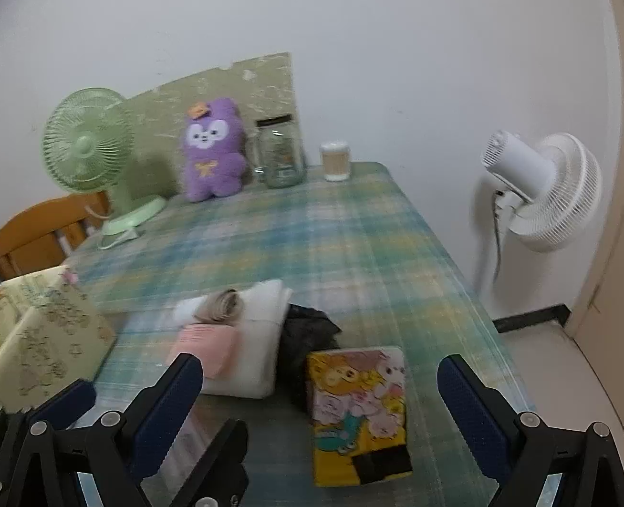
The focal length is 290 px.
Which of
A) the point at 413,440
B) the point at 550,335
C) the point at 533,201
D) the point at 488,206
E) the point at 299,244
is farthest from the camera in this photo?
the point at 550,335

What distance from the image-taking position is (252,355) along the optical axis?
0.579 feet

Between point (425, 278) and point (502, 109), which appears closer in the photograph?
point (425, 278)

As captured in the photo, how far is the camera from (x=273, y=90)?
1.884 ft

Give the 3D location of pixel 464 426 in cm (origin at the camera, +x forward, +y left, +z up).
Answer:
(7.7, -5.1, -5.7)

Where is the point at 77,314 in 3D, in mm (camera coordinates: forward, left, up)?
(205, 220, -52)

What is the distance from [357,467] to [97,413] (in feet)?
0.73

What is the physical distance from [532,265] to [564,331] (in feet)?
1.51

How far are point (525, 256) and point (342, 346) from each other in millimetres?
906

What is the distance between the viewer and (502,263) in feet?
2.65

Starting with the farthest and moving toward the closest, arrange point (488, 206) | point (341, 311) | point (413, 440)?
1. point (488, 206)
2. point (341, 311)
3. point (413, 440)

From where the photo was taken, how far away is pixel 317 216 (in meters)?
0.42

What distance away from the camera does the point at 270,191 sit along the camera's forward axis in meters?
0.56

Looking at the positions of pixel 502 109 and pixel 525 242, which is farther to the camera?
pixel 502 109

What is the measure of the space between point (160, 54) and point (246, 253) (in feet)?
1.84

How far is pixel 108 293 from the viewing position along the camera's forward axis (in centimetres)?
34.1

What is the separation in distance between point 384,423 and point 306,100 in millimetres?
626

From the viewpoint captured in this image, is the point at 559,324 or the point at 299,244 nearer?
the point at 299,244

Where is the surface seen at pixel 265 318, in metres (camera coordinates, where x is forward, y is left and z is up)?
(0.196, 0.032, -0.044)

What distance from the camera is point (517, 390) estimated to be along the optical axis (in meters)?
0.15

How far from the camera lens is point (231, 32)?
494 millimetres

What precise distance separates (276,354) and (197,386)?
87 millimetres

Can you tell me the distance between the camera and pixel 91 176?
445mm
